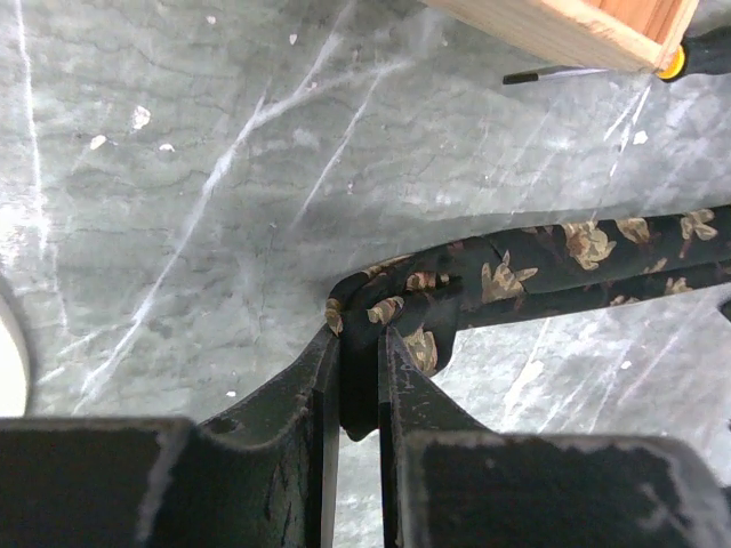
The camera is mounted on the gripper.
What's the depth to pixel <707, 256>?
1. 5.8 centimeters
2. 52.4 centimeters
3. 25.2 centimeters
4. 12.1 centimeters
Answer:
3
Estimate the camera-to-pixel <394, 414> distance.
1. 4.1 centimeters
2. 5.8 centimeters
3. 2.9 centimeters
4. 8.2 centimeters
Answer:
4
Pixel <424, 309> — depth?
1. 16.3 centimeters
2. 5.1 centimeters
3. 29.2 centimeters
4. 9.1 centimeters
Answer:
1
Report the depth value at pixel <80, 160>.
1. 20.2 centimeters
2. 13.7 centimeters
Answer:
2
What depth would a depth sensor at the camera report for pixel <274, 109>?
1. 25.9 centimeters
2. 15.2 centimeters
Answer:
2
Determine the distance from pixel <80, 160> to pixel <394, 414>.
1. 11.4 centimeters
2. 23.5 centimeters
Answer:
1
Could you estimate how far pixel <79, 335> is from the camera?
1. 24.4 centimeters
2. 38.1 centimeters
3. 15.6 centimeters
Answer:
3
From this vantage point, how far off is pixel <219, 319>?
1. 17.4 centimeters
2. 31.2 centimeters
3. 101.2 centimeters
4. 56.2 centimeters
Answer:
1
